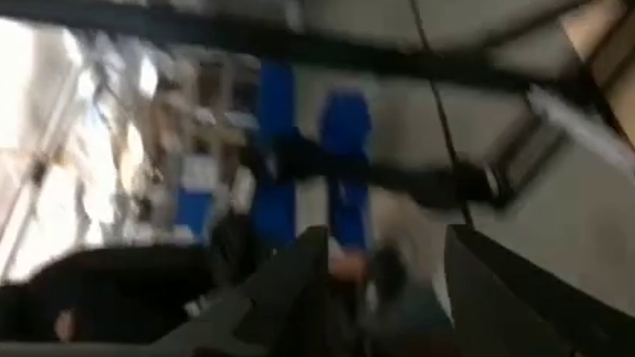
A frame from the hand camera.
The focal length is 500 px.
**Question:** Which sits in front relative to the camera, pixel x=483, y=340 or pixel x=28, y=180? Return JSON.
**Answer:** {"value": "pixel x=483, y=340"}

**Question:** Which sits in front relative to the camera, pixel x=444, y=8 or pixel x=385, y=23? Return JSON.
**Answer:** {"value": "pixel x=444, y=8"}

**Question:** Which sits in front relative to the camera, pixel x=98, y=95 or pixel x=180, y=144? Return JSON.
**Answer:** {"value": "pixel x=180, y=144"}

**Question:** Give the depth of pixel x=431, y=37 relative to the camera. Use cm. Return JSON.
**Answer:** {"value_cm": 324}

